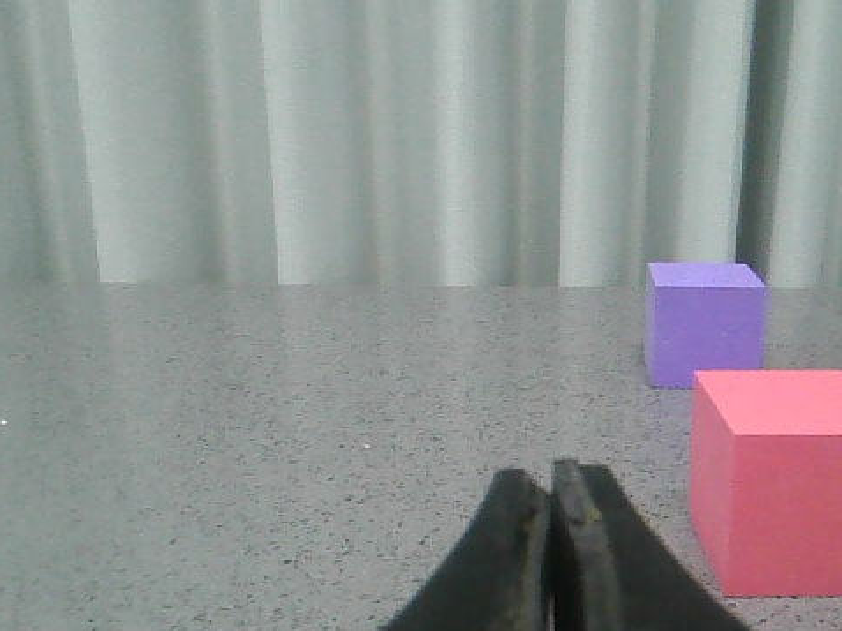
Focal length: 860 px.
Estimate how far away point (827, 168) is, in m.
0.702
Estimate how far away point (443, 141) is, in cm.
68.6
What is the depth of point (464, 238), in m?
0.701
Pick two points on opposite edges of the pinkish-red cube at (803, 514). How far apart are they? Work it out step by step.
Physical size ≈ 8.2 cm
Endpoints: (803, 371), (803, 594)
Apparent size = 594 - 371 = 223 px
